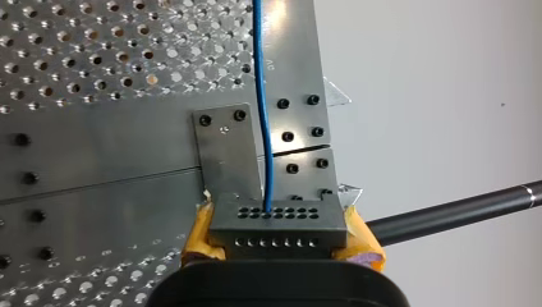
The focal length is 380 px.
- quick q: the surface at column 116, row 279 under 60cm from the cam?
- Yes.
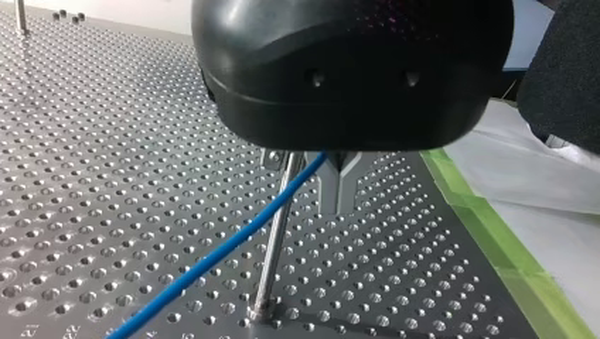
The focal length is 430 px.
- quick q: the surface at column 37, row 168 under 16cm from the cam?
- No.
